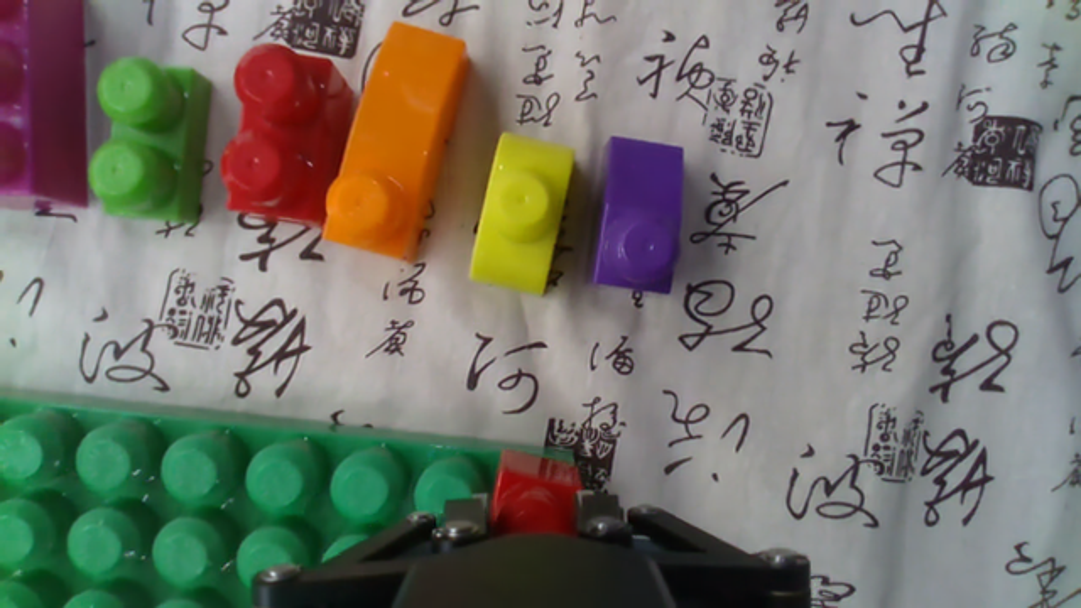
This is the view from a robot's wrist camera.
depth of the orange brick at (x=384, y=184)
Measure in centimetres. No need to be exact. approx. 27 centimetres
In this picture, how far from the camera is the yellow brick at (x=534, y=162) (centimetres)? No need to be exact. approx. 29 centimetres
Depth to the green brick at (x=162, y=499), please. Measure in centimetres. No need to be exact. approx. 30 centimetres
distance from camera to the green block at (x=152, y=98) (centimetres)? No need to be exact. approx. 29 centimetres
